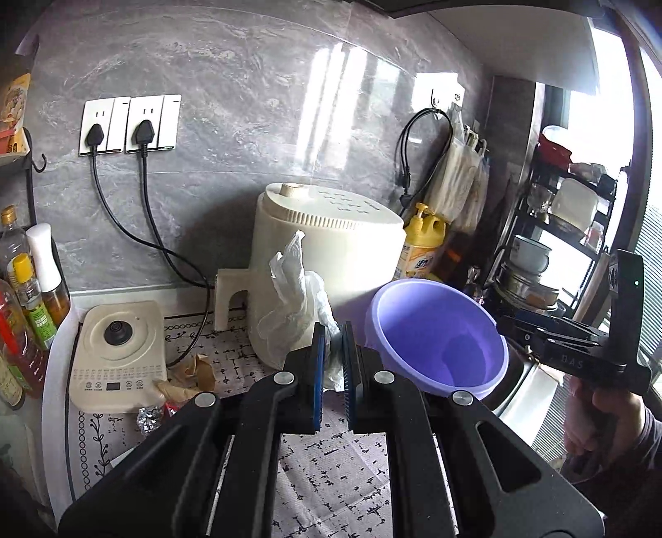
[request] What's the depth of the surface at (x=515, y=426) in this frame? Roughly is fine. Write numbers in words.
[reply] Twelve inches.
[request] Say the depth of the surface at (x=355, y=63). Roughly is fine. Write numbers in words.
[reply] Fifteen inches.
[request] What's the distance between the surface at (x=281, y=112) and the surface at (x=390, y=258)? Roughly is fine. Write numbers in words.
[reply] Twelve inches.
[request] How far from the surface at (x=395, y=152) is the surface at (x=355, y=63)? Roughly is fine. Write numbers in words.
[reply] Nine inches.
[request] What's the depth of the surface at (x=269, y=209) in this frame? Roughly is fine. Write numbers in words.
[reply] Twelve inches.
